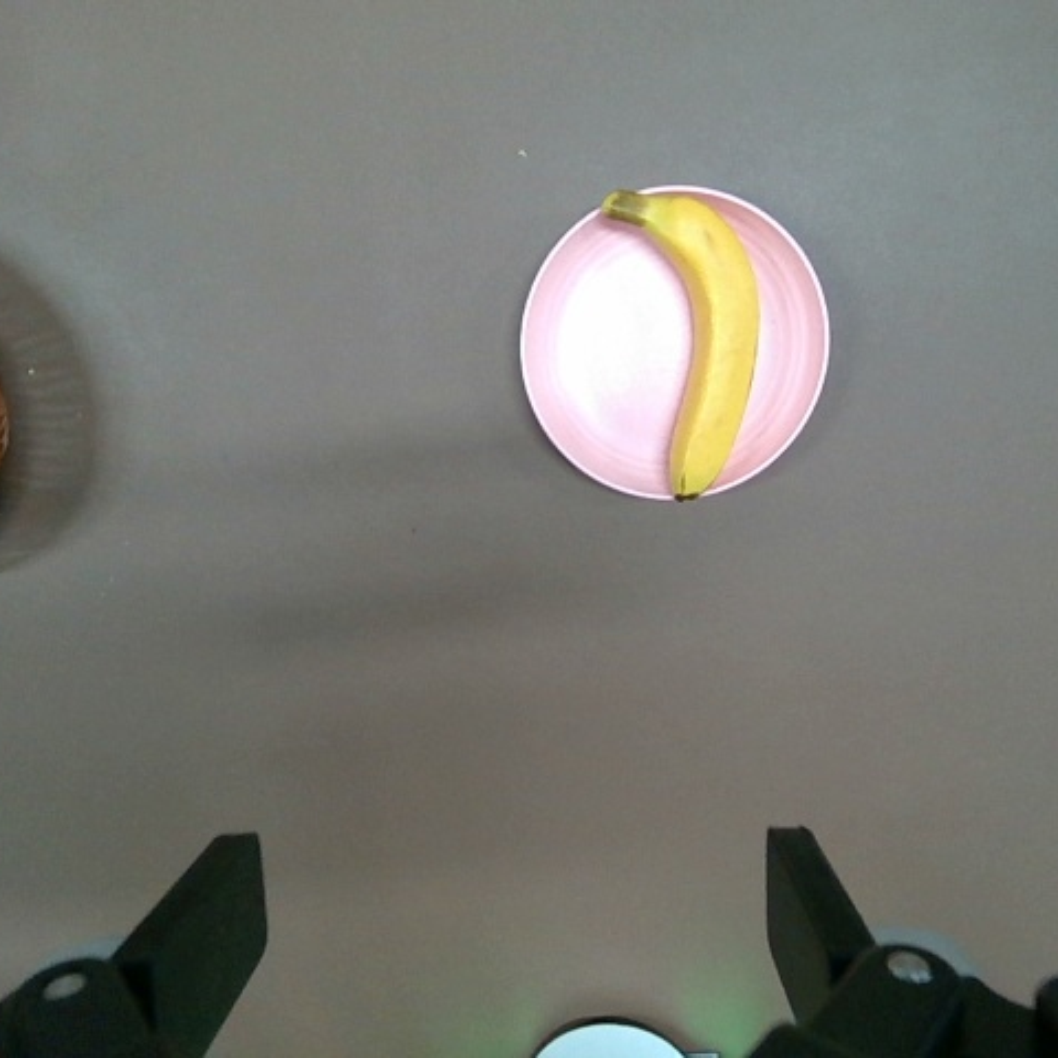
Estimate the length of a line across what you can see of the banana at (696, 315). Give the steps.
Actual size ≈ 16.2 cm
Endpoints: (666, 194), (731, 455)
Size in the image = √((731 - 666)² + (455 - 194)²) = 269 px
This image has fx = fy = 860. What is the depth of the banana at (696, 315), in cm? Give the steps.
Distance from the camera = focal length × actual size / size in the image = 860 × 16.2 / 269 = 51.8 cm
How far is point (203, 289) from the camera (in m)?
0.573
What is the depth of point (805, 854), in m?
0.135
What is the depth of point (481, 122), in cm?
53.9
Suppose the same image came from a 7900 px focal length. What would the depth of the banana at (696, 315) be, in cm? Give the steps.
Distance from the camera = focal length × actual size / size in the image = 7900 × 16.2 / 269 = 475.8 cm
